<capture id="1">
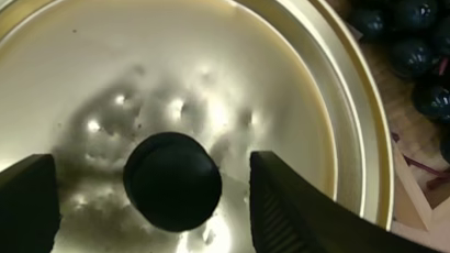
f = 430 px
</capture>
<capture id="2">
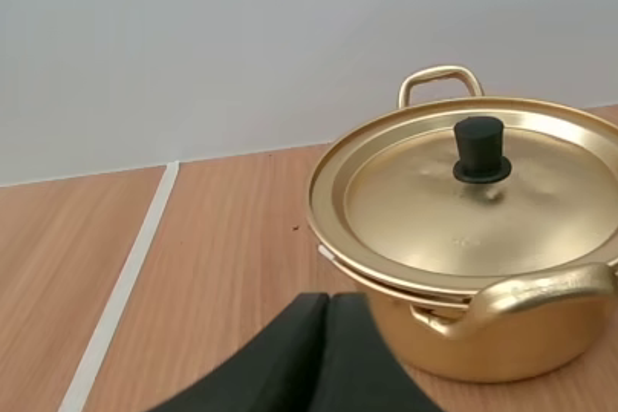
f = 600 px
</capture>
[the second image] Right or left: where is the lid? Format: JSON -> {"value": "right"}
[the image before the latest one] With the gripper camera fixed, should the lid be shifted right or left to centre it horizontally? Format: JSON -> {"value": "right"}
